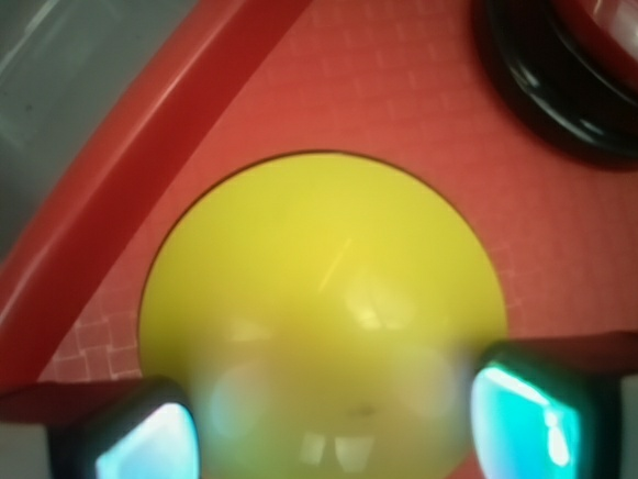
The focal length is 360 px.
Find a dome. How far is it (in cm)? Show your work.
Position in the image: (329, 309)
Edge pixels: (195, 410), (483, 247)
Apparent span = √((483 - 195)² + (410 - 247)²) = 331 px
Real span ≈ 6.2 cm
Depth = focal length × real span / apparent span = 360 × 6.2 / 331 = 6.7 cm
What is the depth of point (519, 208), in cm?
10.4
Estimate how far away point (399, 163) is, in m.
0.104
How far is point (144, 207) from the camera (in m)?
0.098
